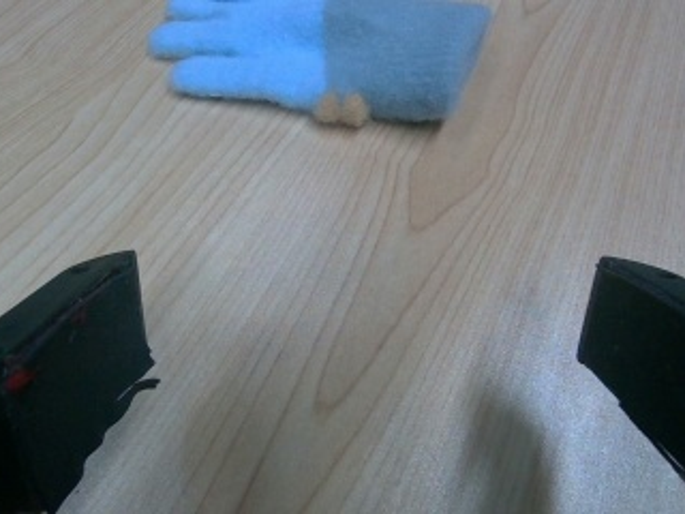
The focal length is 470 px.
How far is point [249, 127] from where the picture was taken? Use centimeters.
about 16.3 centimeters
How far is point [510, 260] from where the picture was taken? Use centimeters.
about 13.4 centimeters
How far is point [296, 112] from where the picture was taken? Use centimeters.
about 16.8 centimeters
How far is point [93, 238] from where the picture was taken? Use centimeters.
about 13.6 centimeters
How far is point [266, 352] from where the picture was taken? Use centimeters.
about 11.8 centimeters
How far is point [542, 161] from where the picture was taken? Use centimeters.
about 15.5 centimeters
